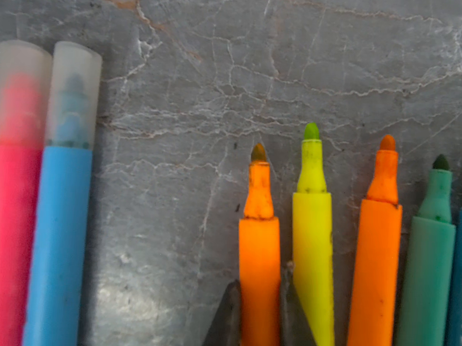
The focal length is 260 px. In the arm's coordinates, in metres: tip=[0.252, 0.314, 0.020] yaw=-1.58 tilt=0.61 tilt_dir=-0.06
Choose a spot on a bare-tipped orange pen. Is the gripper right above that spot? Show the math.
Bare-tipped orange pen: pixel (259, 243)
Going straight down, the gripper lands at: (255, 298)
Error right in the image ≈ 0.001 m
Error up in the image ≈ 0.020 m
Image right, in the arm's axes = (cos(yaw), sin(yaw)) = (cos(-1.58), sin(-1.58)) = (-0.009, -1.000)
Image up, in the arm's axes = (-sin(yaw), cos(yaw)) = (1.000, -0.009)
Move = error right × image right + error up × image up = 0.001 × (-0.009, -1.000) + 0.020 × (1.000, -0.009) = (0.020, -0.001) m
New position = tip + move = (0.252, 0.314) + (0.020, -0.001) = (0.272, 0.313) m
Distance to move = √(0.020² + (-0.001)²) = 0.02002 m
Lined up (within 0.02 m)? 0.02002 ≥ 0.02, so no
